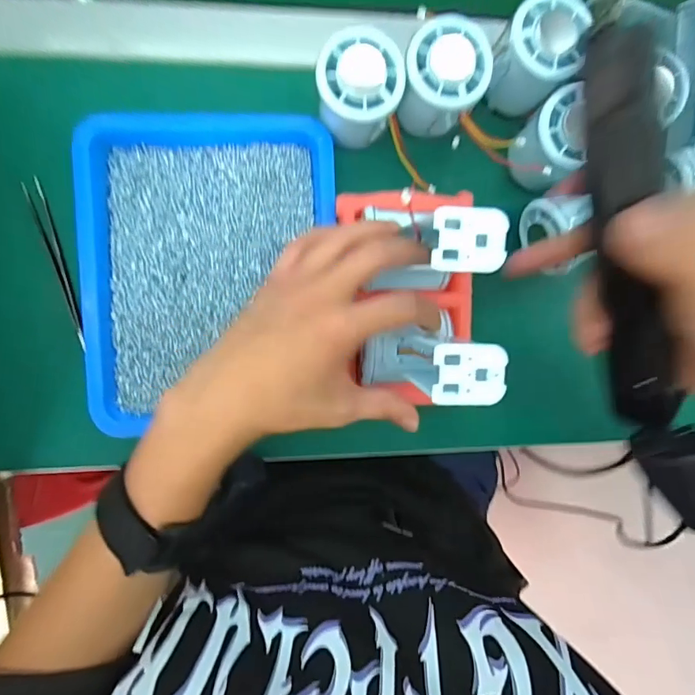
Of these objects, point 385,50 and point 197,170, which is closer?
point 385,50

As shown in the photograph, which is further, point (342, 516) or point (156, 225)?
point (342, 516)

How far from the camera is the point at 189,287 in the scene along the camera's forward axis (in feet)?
1.069

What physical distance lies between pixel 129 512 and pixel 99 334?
0.443 ft

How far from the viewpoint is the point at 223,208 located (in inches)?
13.01

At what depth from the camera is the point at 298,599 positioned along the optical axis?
29.4cm

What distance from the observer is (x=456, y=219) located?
0.191 meters

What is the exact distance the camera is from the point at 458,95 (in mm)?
296

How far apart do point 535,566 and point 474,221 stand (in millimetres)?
672

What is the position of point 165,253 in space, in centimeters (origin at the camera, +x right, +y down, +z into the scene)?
(-13.0, -6.7, 32.3)

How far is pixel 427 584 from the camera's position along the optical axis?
289 mm

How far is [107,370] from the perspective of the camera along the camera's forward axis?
0.313 m

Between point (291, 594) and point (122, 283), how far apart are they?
24.1 cm

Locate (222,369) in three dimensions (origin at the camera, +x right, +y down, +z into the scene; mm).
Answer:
(-65, 11, 236)

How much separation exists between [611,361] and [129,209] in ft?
1.070

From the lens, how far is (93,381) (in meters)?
0.308

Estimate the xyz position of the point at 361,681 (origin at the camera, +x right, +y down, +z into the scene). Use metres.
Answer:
(0.007, 0.178, 0.240)

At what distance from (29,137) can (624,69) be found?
0.397 m

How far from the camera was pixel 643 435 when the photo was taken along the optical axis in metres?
0.254

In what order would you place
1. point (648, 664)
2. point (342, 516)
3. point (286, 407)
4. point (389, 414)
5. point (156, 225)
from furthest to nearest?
point (648, 664) → point (342, 516) → point (156, 225) → point (389, 414) → point (286, 407)

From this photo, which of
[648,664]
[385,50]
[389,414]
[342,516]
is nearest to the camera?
[389,414]

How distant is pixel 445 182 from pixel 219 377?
0.242m

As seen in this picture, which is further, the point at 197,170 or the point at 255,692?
the point at 197,170
